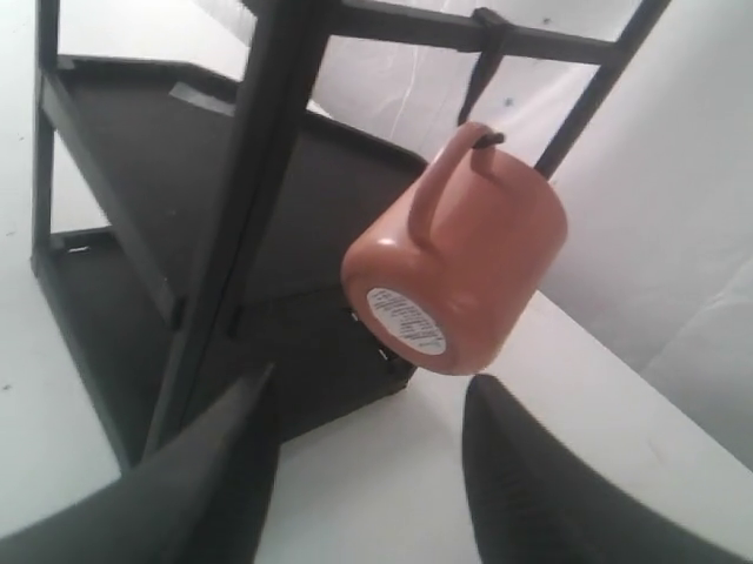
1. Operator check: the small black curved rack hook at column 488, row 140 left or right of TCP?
right
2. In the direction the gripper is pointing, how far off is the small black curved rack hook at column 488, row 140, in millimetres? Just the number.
161
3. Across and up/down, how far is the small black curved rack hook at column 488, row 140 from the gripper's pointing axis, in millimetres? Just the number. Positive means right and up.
[54, 31]
